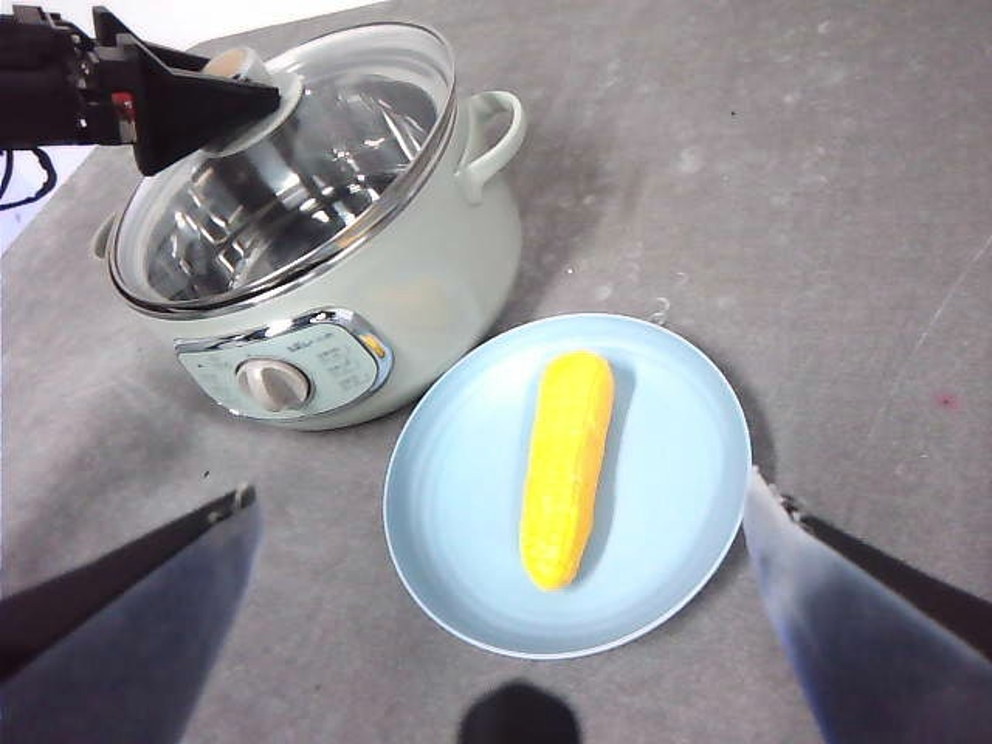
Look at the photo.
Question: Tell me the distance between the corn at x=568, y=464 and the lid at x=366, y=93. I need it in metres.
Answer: about 0.310 m

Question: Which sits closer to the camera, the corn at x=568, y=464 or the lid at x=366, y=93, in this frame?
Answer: the corn

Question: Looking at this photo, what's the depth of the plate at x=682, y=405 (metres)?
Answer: about 0.384 m

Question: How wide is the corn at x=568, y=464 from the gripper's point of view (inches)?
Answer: about 1.5 in

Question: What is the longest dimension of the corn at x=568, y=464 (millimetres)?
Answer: about 129 mm

